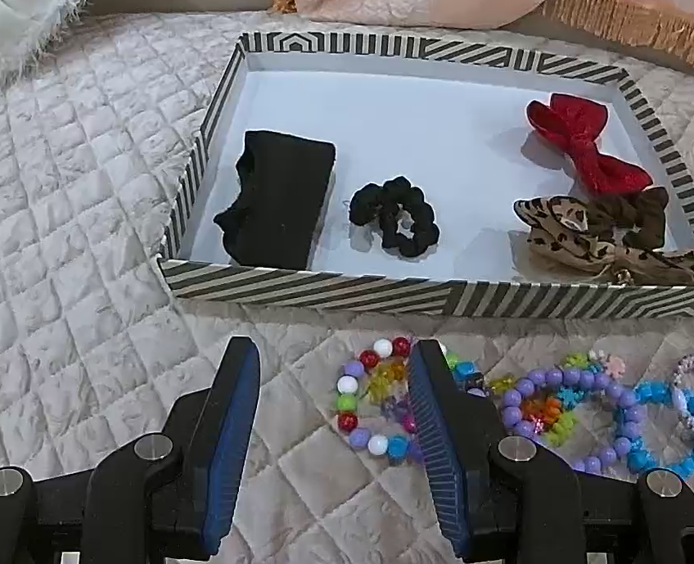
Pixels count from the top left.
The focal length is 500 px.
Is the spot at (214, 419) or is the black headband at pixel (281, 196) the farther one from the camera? The black headband at pixel (281, 196).
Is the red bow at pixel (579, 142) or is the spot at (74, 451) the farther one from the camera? The red bow at pixel (579, 142).
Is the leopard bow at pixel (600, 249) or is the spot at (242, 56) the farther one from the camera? The spot at (242, 56).
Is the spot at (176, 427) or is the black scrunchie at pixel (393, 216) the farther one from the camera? The black scrunchie at pixel (393, 216).
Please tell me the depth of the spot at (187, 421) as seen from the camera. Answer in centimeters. 8.7 centimeters.
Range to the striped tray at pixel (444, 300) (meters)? 0.247 meters.
